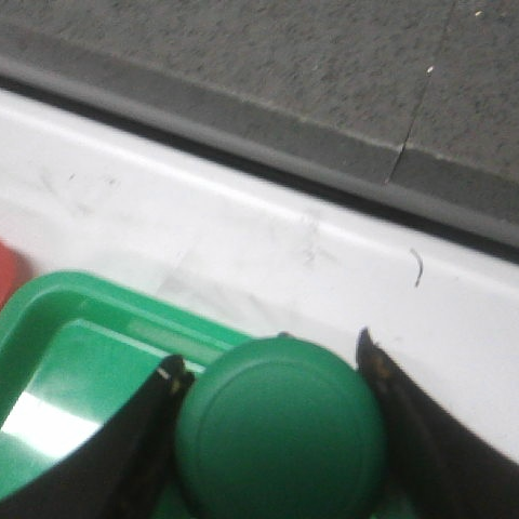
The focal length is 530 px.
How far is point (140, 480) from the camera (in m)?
0.073
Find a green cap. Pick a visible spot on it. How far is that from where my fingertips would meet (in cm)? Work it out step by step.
Where the fingertips would meet: pixel (278, 393), depth ≈ 11.7 cm
Green cap: pixel (281, 440), depth ≈ 9.2 cm
Forward = object depth - fingertip depth = 9.2 - 11.7 = -2.5 cm
Right of the fingertips ≈ 0.0 cm
Down from the fingertips ≈ 0.1 cm
Total distance = sqrt(forward^2 + right^2 + down^2) = sqrt((-2.5)^2 + 0.0^2 + 0.1^2) = 2.5 cm
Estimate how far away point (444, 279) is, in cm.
35.6
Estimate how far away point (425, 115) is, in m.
0.294
